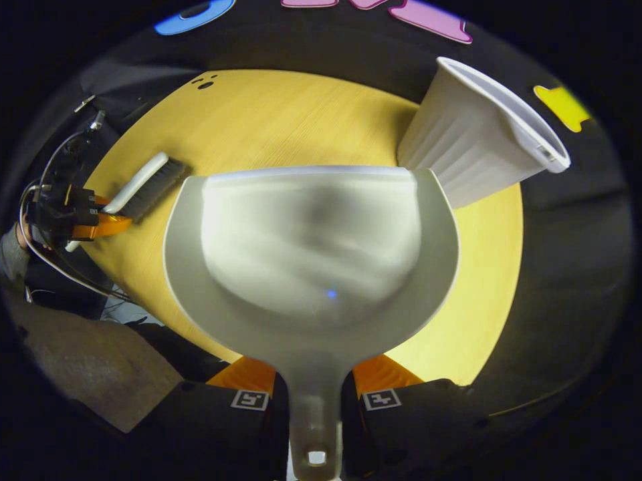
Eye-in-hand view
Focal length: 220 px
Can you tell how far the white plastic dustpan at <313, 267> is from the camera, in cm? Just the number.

15.5

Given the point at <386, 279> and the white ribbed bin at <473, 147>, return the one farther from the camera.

white ribbed bin at <473, 147>

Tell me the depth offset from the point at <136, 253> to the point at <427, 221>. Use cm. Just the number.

-15.6

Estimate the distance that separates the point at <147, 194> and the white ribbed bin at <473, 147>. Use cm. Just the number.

48.4

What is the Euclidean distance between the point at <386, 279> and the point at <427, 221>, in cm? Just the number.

6.1

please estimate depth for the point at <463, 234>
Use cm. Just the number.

35.6

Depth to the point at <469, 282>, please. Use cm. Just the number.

33.4

